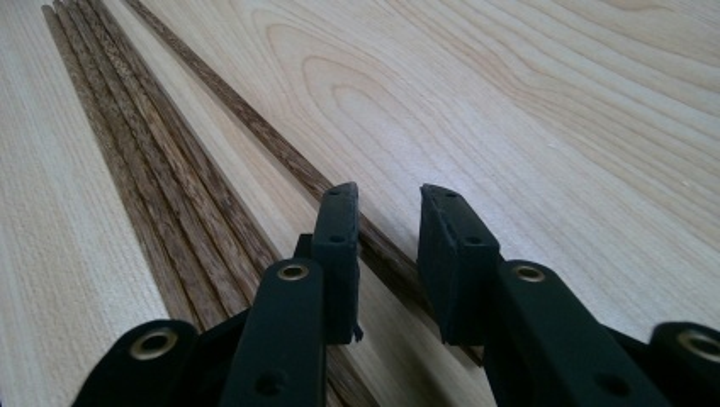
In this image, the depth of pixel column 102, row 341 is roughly 0.106 m.
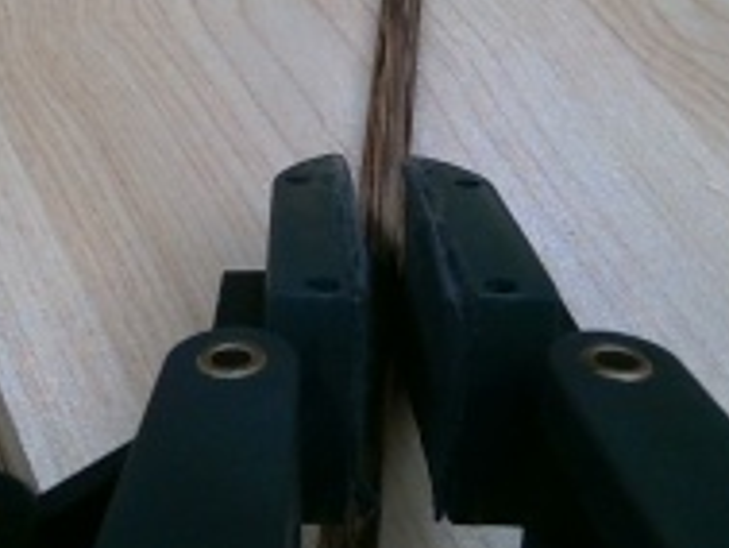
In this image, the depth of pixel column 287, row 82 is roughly 0.127 m.
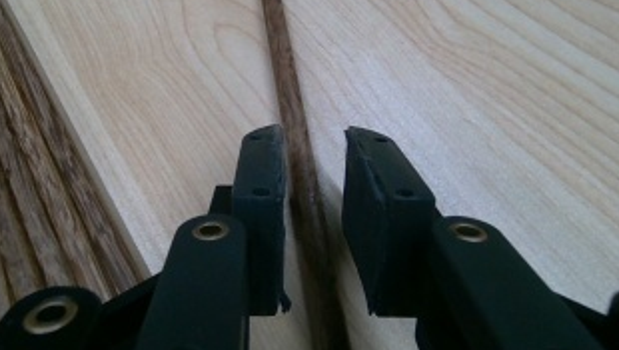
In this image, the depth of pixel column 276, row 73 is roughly 0.129 m.
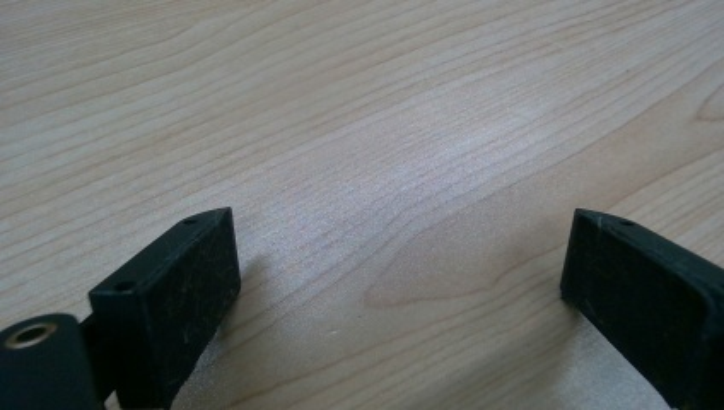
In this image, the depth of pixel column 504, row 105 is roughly 0.129 m.
